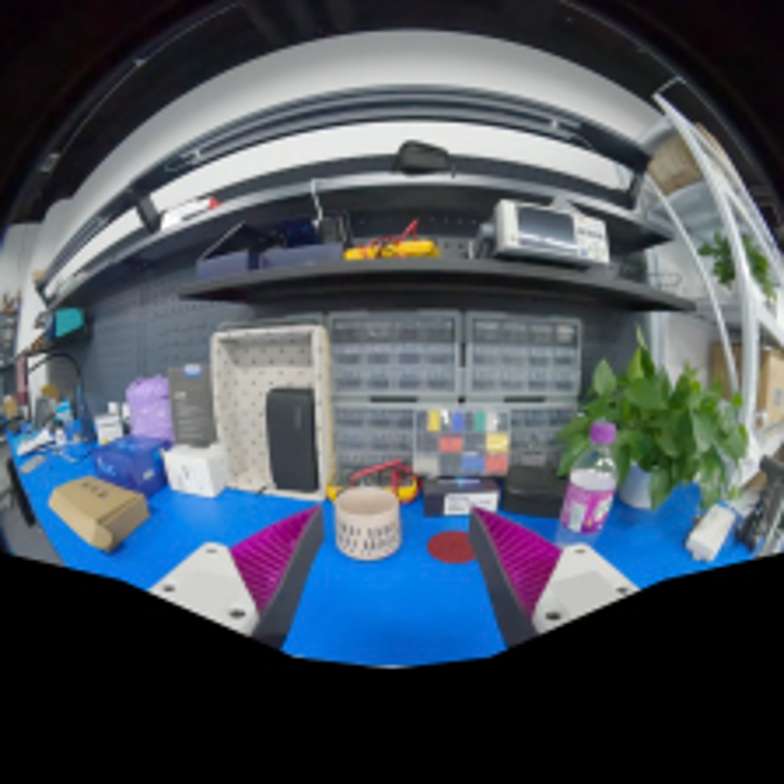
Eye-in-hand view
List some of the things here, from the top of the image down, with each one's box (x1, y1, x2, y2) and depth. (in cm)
1. beige storage bin: [210, 326, 332, 500], 63.5 cm
2. purple bag: [126, 374, 175, 444], 60.6 cm
3. black rectangular case: [266, 388, 318, 494], 56.2 cm
4. pink plastic bottle: [556, 420, 616, 546], 25.7 cm
5. white box: [164, 444, 228, 497], 54.4 cm
6. red round coaster: [427, 532, 476, 564], 43.4 cm

